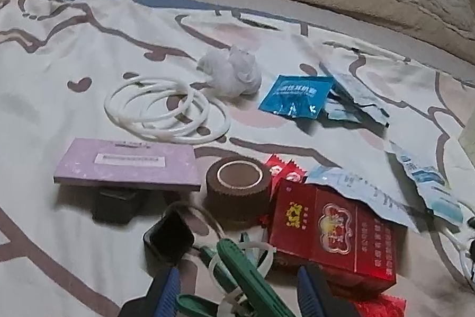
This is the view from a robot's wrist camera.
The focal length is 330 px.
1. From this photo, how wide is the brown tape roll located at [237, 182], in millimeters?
About 39 millimeters, judging by the image.
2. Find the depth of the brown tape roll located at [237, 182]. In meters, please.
It's 0.206 meters away.
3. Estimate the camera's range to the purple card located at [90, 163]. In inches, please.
About 7.8 inches.
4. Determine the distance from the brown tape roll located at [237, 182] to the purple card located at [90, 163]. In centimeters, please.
It's about 9.7 centimeters.
